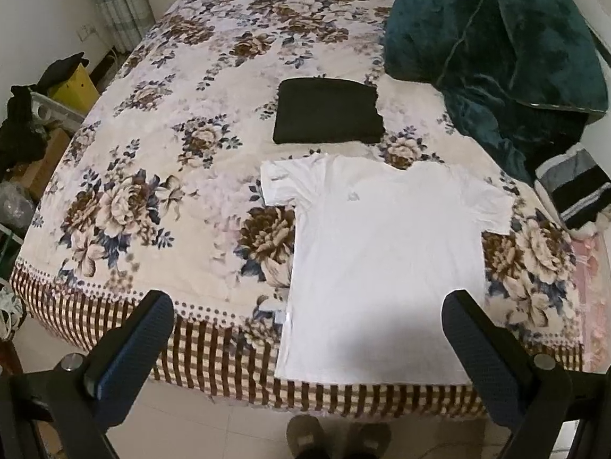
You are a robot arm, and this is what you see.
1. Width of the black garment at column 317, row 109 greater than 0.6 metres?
No
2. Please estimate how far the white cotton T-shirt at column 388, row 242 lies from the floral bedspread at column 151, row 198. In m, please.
0.586 metres
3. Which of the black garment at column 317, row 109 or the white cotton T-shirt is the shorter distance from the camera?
The white cotton T-shirt
